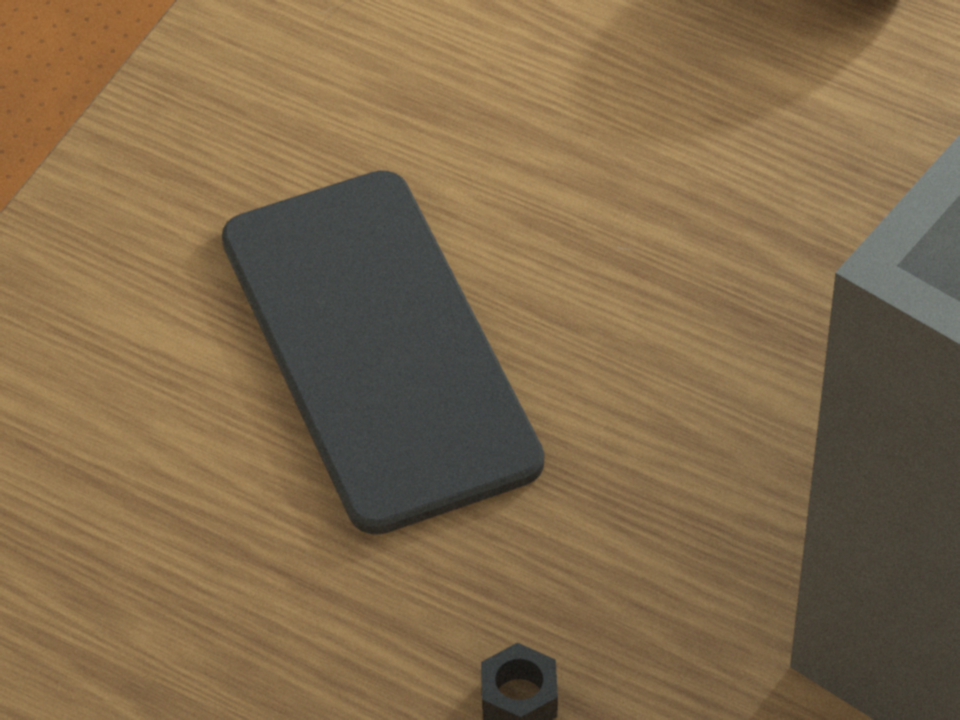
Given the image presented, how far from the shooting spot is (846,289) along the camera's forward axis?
100.9cm

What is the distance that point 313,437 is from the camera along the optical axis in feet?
4.059

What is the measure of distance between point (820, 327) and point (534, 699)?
0.199m

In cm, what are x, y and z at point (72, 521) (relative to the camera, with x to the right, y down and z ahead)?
(-14.5, 5.8, 122.3)

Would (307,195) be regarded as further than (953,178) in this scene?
Yes

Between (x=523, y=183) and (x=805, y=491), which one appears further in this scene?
(x=523, y=183)

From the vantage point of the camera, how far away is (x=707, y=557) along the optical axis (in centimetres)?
121.0

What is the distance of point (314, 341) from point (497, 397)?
72 mm

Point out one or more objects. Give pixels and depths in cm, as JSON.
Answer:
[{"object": "nut", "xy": [522, 669], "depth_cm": 117.6}]

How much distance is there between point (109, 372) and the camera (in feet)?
4.140

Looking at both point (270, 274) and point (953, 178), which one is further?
point (270, 274)

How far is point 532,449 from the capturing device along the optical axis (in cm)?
122.9

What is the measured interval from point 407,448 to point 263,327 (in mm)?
78

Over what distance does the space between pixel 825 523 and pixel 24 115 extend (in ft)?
4.651

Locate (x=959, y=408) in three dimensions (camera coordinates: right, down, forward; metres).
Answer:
(0.141, 0.014, 1.012)

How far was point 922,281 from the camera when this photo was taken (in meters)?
1.004

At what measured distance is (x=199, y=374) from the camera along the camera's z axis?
4.136ft

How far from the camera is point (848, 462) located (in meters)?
1.071
